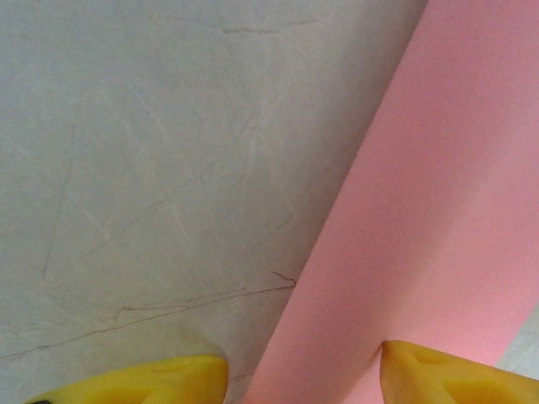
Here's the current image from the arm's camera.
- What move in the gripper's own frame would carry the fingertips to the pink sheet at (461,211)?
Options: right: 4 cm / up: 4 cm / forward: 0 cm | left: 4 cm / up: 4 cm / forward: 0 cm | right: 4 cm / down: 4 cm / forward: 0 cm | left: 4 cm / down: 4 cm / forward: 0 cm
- right: 4 cm / up: 4 cm / forward: 0 cm
